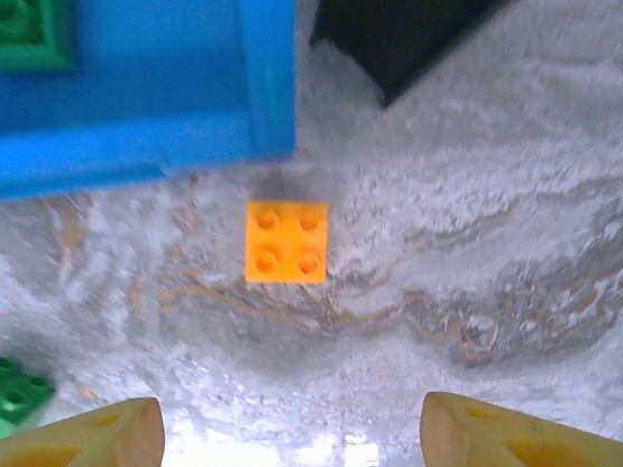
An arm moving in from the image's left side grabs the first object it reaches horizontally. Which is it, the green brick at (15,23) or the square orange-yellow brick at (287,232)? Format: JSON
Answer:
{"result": "the green brick"}
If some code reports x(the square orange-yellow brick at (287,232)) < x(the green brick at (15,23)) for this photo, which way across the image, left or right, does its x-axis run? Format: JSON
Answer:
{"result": "left"}
